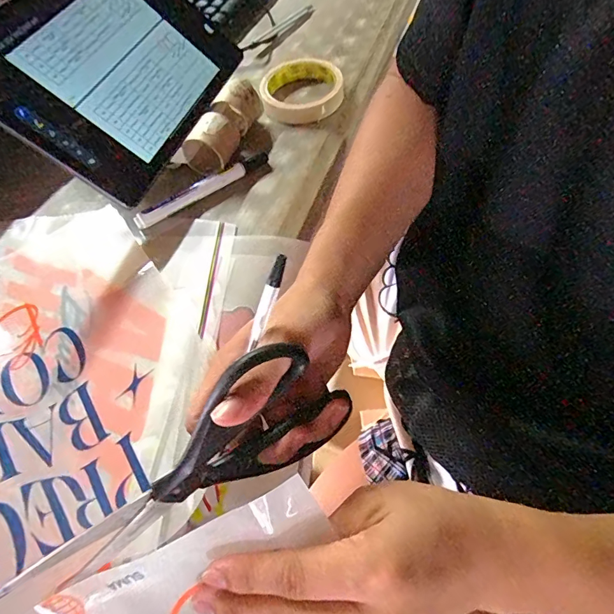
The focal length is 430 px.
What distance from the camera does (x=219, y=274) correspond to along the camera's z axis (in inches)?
14.33

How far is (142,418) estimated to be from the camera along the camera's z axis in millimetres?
303

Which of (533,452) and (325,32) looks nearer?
(533,452)

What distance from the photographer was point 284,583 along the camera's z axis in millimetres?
186

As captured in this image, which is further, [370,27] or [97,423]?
[370,27]

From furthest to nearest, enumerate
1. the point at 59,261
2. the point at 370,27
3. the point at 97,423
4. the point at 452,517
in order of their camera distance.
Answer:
the point at 370,27 → the point at 59,261 → the point at 97,423 → the point at 452,517

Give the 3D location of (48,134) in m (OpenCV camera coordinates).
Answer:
(-0.206, -0.137, 0.338)

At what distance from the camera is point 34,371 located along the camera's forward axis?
326mm

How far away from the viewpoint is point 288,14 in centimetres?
59.1

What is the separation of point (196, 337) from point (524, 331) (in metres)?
0.30

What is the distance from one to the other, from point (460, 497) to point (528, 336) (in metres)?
0.23

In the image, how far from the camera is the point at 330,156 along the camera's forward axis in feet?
1.45

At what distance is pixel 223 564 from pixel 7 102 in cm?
35.9

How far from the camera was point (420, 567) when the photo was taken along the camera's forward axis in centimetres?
18.4

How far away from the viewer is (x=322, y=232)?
300 mm

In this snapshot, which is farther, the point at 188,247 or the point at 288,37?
the point at 288,37

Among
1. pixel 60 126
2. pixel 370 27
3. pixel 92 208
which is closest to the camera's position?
pixel 60 126

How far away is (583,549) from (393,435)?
0.866 ft

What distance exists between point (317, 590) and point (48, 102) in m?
0.39

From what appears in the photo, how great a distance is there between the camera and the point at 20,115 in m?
0.33

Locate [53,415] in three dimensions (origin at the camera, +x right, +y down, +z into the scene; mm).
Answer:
(-182, 78, 306)

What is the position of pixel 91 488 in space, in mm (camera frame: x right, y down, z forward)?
(-139, 117, 275)

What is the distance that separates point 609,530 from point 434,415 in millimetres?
193
